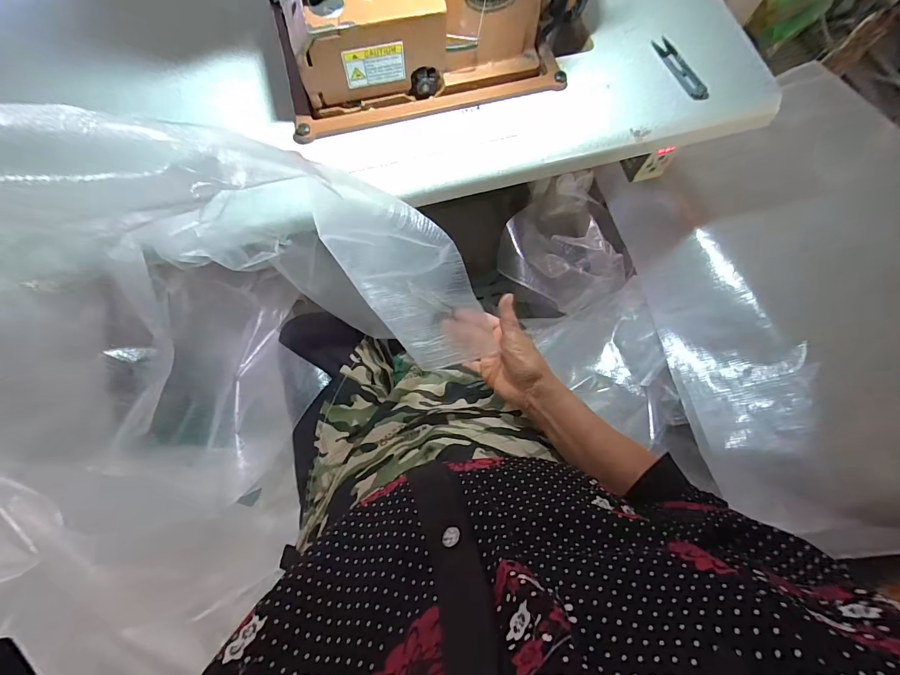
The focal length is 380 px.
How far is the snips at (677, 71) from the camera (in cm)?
47.2
